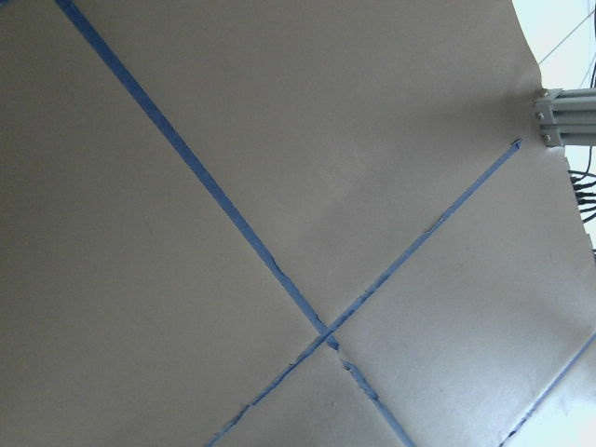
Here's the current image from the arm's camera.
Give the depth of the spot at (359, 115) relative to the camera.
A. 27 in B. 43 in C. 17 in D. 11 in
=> C
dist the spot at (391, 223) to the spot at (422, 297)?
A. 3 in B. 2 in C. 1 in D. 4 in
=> D
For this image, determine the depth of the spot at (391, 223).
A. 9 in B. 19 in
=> B
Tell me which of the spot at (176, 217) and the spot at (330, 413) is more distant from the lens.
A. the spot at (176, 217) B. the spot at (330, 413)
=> B
